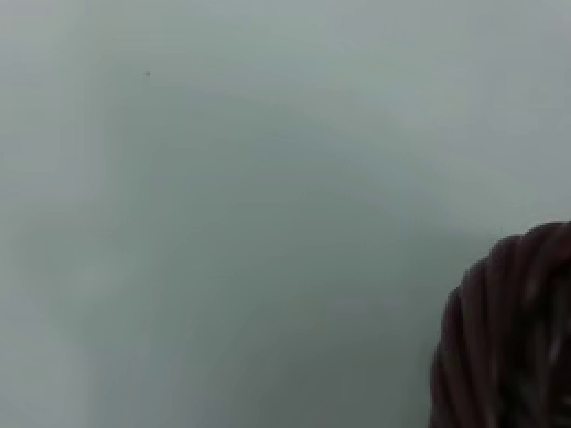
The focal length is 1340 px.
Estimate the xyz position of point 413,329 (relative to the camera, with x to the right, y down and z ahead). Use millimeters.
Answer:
(28, 26, 302)

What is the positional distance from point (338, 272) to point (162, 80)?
0.06m

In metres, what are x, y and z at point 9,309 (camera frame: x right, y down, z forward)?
(-0.057, 0.020, 0.273)

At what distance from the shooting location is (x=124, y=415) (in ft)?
0.90

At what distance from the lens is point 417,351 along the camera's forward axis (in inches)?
11.87

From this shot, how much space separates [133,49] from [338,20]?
5.2cm

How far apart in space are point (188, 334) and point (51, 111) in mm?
58

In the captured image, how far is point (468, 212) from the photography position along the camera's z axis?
31.6cm

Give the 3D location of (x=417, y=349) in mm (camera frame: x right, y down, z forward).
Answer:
(29, 30, 301)

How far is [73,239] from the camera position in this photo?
283mm

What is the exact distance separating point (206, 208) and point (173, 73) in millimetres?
33

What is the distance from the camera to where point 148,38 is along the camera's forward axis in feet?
1.01

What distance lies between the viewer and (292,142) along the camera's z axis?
0.31m

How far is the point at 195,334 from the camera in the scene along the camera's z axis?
0.28 meters

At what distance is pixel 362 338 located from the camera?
297 mm

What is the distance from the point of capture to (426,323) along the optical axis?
0.30 meters

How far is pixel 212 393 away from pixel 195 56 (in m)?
0.08
